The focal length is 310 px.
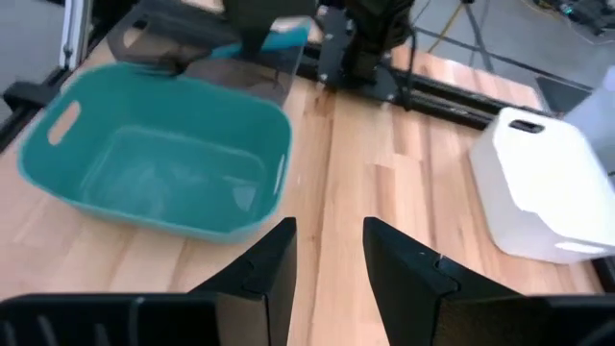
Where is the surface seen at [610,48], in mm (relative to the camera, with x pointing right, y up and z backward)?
(3199, 1321, -3228)

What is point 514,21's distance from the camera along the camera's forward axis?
9.793 feet

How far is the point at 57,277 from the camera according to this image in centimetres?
26.3

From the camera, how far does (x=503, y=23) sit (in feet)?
9.487

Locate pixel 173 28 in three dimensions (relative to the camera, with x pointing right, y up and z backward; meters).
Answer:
(-0.196, 0.218, -0.459)

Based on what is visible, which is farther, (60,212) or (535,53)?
(535,53)

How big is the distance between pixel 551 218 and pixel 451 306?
15.00 inches

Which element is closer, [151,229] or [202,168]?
[151,229]

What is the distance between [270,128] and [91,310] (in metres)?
0.313

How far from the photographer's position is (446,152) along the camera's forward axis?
47.7cm

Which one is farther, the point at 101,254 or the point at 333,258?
the point at 333,258

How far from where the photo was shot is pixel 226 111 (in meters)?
0.337

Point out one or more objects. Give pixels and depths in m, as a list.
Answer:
- grey tray [192, 44]: 0.458 m

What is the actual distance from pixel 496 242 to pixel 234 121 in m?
0.362

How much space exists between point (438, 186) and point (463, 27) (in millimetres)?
2813

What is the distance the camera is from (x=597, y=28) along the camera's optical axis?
10.710 ft

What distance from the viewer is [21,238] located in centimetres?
27.1

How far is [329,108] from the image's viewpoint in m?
0.462
